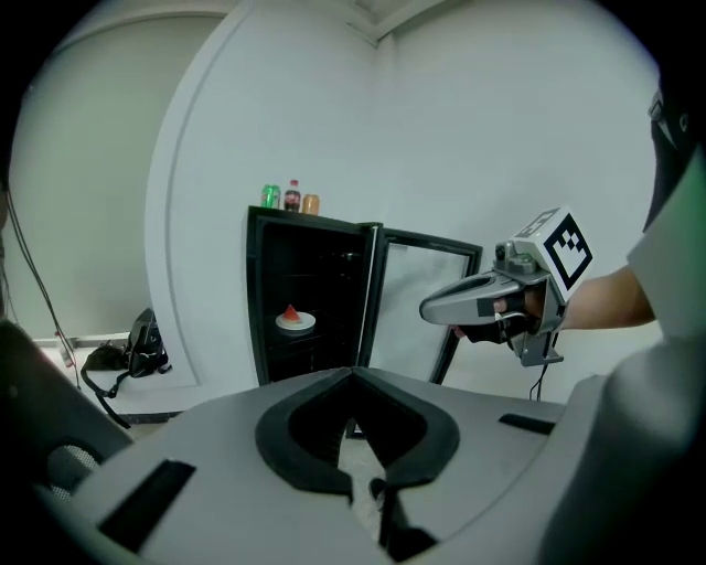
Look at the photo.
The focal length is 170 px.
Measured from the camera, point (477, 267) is 570 millimeters away.
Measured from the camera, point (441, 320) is 172 millimeters away.
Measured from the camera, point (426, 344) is 710 millimeters away.
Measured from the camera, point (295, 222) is 405 millimeters away.
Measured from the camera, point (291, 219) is 398 millimeters away.
